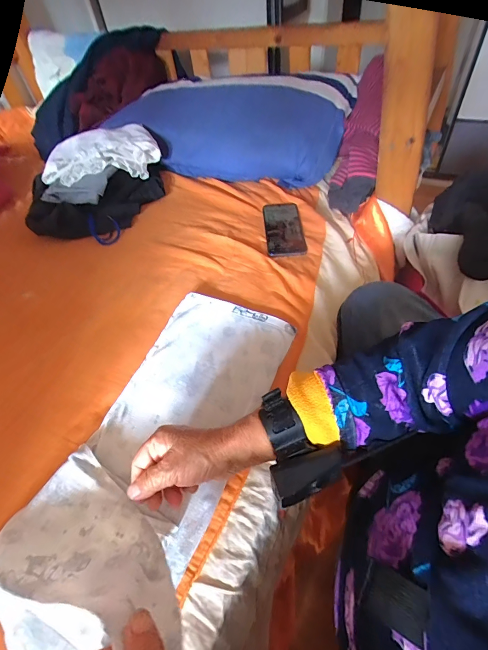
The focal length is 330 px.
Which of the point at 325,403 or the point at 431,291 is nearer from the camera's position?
the point at 325,403

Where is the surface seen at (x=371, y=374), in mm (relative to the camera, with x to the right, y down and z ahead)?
(121, 47, 315)

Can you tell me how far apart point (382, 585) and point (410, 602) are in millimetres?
24

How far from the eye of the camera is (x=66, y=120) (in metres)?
1.005

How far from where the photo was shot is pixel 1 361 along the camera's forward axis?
52.2cm

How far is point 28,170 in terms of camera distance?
40.05 inches

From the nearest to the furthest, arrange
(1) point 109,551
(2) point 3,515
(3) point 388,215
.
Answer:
(1) point 109,551 < (2) point 3,515 < (3) point 388,215

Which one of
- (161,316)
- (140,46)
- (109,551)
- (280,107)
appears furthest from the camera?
(140,46)

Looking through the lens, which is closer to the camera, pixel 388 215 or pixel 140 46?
pixel 388 215

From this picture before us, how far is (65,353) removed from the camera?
0.527 meters

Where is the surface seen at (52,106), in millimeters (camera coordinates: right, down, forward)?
(-594, -678, 1030)

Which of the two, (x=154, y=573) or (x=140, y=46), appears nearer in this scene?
(x=154, y=573)

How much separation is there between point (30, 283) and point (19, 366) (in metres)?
0.208

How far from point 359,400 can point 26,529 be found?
0.365 m

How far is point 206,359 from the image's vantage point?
498mm

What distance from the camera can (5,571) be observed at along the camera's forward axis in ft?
0.989

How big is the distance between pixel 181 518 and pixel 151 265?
456mm

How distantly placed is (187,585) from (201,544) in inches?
1.45

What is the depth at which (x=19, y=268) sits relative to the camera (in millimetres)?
674

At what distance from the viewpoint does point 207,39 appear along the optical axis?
102.6cm

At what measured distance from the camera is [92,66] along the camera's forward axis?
0.932 metres

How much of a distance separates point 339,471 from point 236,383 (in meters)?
0.196

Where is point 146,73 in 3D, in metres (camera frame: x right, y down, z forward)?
(-0.340, -0.883, 1.162)
